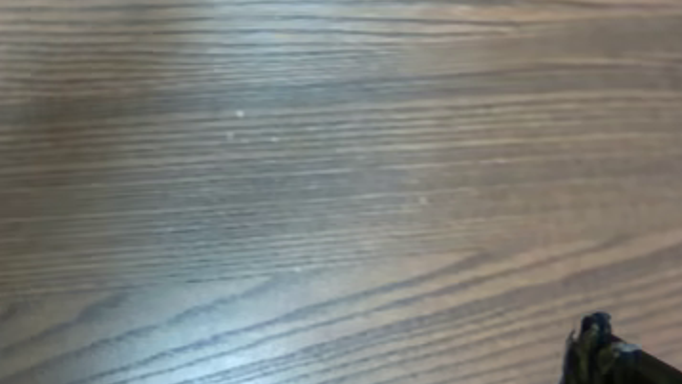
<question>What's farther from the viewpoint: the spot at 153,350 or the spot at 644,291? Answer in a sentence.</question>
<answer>Of the spot at 153,350 and the spot at 644,291, the camera is farther from the spot at 644,291.</answer>
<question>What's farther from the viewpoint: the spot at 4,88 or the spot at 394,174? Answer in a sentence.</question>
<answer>Of the spot at 4,88 and the spot at 394,174, the camera is farther from the spot at 394,174.</answer>
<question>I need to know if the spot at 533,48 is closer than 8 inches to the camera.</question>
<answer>No.</answer>
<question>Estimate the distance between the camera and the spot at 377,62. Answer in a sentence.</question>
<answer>From where the picture was taken, the spot at 377,62 is about 11 inches away.</answer>
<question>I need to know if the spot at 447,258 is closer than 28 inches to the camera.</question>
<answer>Yes.</answer>
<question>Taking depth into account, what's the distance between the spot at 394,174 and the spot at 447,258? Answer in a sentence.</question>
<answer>distance from the spot at 394,174 to the spot at 447,258 is roughly 2 inches</answer>
